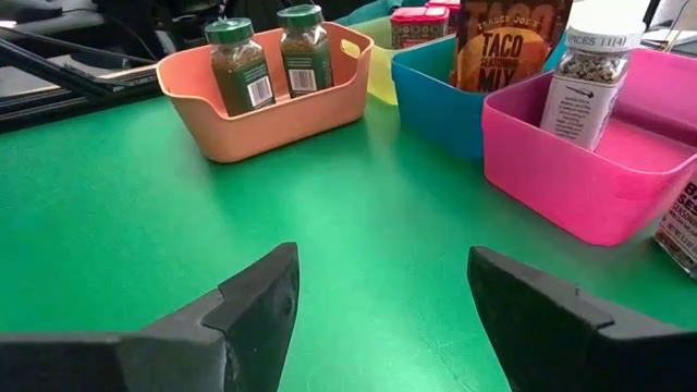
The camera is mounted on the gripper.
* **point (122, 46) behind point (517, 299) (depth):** 26.3 in
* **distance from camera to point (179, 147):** 15.2 in
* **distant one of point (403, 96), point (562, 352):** point (403, 96)
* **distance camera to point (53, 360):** 1.4 in
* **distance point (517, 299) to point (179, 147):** 15.4 in
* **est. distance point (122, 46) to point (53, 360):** 35.9 in
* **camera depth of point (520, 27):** 12.1 in
